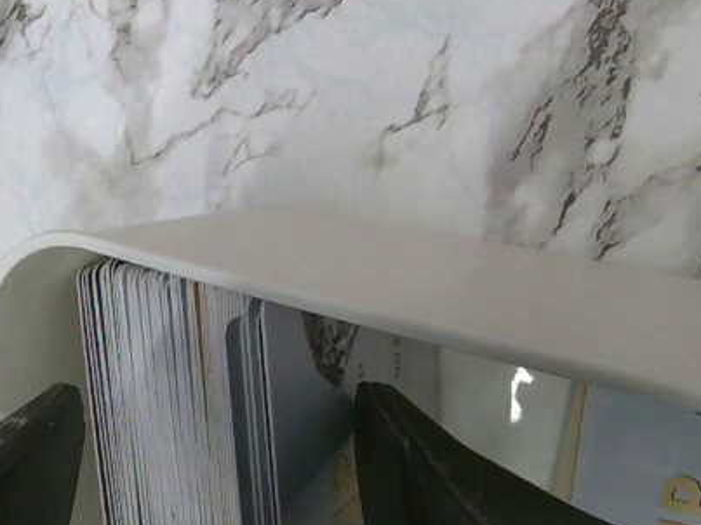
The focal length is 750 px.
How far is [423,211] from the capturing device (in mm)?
190

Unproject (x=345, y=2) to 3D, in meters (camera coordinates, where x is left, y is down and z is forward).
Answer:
(0.002, -0.064, 0.190)

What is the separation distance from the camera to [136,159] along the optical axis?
0.747 ft

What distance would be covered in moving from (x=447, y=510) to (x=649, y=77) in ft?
0.369

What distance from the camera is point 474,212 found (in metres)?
0.184

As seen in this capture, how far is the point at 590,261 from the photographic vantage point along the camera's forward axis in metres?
0.171

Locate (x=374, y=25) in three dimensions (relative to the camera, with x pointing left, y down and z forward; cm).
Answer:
(-0.5, -5.7, 18.8)

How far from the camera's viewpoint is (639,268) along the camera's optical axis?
0.170 meters

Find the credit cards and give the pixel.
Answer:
(166,437)

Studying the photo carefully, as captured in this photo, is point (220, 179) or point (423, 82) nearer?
point (423, 82)

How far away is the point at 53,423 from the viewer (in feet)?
0.386

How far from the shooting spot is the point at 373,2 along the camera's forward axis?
0.614 feet

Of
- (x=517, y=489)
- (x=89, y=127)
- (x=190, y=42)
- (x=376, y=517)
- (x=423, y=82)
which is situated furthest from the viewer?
(x=89, y=127)

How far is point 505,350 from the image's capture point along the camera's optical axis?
109 millimetres

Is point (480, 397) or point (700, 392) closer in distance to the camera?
point (700, 392)

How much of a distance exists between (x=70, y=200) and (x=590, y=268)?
0.165m

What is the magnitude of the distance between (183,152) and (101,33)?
0.047 meters

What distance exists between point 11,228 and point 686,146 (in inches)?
8.39
